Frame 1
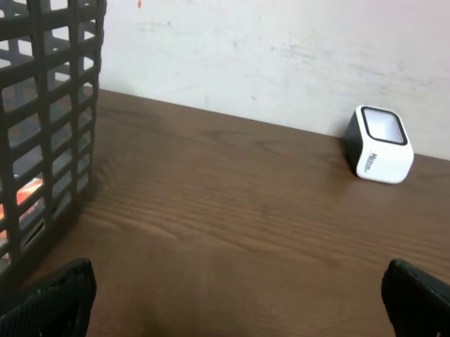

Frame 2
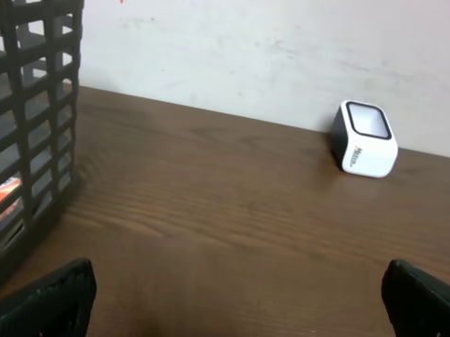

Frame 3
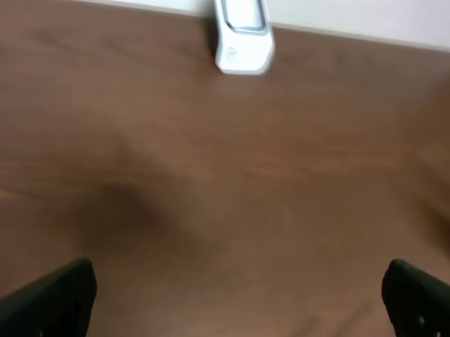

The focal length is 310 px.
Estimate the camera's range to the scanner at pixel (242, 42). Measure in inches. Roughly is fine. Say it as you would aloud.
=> eighteen inches
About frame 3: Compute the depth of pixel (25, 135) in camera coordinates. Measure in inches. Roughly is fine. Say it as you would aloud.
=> fourteen inches
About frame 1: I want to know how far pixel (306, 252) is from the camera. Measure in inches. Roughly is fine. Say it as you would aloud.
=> thirteen inches
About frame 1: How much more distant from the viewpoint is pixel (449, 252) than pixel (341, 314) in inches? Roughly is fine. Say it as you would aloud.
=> four inches
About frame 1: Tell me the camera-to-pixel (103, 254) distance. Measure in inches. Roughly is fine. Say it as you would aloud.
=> eleven inches
